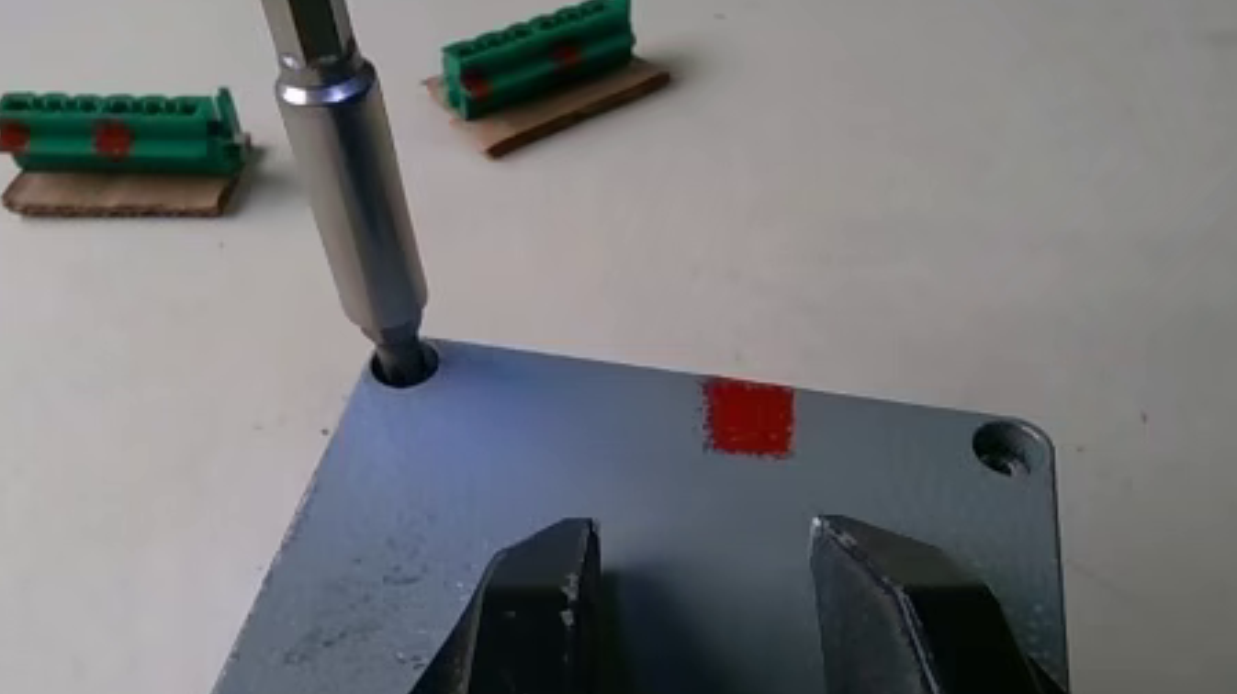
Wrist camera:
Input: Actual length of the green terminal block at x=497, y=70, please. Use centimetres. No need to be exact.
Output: 5cm
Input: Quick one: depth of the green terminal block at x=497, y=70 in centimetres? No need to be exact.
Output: 23cm
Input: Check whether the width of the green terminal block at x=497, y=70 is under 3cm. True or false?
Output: True
